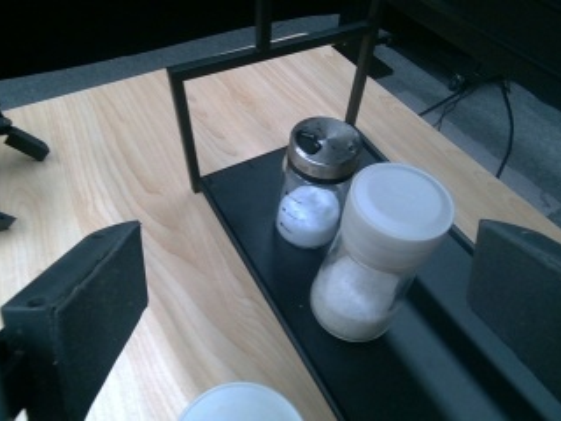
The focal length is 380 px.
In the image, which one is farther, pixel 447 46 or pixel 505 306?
pixel 447 46

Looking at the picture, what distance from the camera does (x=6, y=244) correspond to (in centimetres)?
34.7

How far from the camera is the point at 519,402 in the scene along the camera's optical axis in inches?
11.05

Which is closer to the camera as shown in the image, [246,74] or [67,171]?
[67,171]

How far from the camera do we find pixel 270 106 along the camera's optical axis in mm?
507

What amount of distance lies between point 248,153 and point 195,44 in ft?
5.360

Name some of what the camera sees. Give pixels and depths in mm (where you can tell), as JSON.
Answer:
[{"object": "smaller glass shaker", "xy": [316, 183]}, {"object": "white-capped jar", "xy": [383, 251], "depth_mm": 207}]

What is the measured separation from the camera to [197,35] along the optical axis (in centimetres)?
185.9

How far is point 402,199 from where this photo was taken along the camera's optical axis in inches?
8.23

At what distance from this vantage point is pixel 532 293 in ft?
0.249

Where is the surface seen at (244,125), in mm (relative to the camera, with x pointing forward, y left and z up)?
(479, 46, 107)

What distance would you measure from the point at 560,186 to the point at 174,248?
1583 mm

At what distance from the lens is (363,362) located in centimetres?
29.1

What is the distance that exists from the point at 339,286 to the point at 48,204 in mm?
309

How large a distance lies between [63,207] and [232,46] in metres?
1.668

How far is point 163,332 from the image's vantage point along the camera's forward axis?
1.008 ft

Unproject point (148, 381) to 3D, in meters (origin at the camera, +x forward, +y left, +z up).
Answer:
(0.283, 0.100, -0.129)
